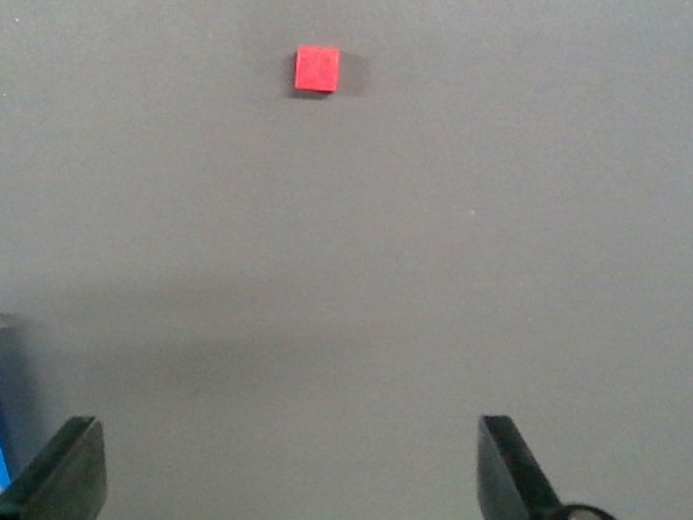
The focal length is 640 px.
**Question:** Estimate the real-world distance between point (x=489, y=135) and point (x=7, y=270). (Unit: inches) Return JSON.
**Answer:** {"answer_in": 19.0}

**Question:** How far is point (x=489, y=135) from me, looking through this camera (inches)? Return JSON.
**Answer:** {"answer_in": 23.0}

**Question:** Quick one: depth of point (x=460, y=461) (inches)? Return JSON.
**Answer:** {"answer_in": 26.5}

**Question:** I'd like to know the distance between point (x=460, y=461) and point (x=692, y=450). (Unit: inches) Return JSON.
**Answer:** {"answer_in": 9.3}

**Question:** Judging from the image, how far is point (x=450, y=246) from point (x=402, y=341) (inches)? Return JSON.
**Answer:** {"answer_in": 4.2}

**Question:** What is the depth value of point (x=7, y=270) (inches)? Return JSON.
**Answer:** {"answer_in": 24.2}

